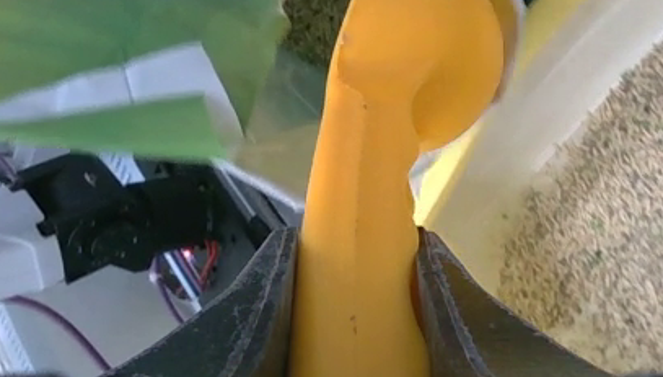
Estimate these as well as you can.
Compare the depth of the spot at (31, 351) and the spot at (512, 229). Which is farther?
the spot at (31, 351)

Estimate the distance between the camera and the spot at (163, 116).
The spot at (163, 116) sits about 185 millimetres away.

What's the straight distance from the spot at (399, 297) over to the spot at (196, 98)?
approx 92 millimetres

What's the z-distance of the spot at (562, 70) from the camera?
Roughly 384 millimetres from the viewpoint.

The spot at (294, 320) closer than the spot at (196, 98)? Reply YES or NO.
YES

